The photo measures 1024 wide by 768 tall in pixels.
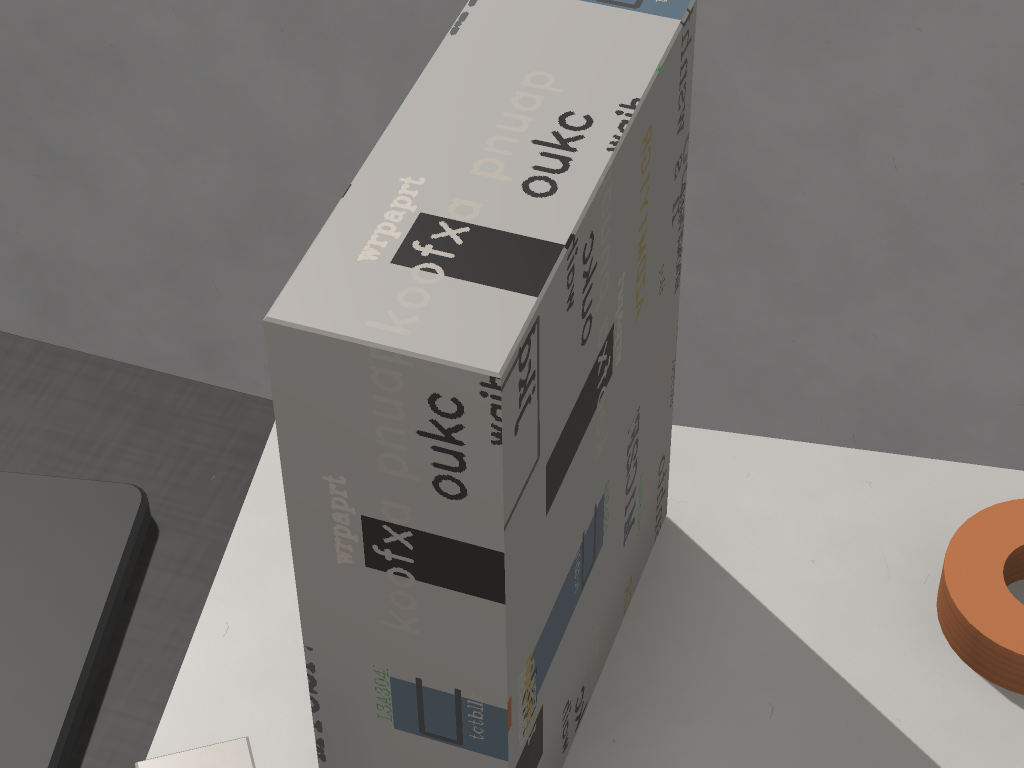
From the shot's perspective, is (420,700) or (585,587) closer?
(420,700)

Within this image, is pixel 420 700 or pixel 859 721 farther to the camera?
pixel 859 721

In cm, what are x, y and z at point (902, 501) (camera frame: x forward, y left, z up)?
(74.9, -13.5, -4.1)

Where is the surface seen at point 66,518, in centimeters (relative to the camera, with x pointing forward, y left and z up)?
(73.3, 15.1, -4.6)

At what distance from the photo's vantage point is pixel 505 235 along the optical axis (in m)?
0.523

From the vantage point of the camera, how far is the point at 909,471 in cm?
75.9

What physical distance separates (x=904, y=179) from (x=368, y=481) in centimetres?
60.1

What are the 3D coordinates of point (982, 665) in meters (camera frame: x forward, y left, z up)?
(0.691, -0.151, -0.090)

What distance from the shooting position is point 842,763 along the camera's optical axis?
26.41 inches

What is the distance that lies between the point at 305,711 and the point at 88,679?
70 millimetres

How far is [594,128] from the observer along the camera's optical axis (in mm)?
552

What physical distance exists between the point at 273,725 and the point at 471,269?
0.227 meters

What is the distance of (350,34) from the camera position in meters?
1.132

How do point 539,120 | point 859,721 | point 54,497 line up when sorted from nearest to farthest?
point 539,120
point 859,721
point 54,497

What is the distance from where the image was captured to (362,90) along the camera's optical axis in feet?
3.791

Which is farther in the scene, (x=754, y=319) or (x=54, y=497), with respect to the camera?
(x=754, y=319)

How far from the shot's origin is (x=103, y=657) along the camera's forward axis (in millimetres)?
703

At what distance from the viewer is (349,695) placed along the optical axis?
597 mm

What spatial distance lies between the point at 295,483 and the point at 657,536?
224 millimetres

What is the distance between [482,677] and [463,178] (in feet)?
0.435

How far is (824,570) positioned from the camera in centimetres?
72.7

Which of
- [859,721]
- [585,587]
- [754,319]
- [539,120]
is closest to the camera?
[539,120]
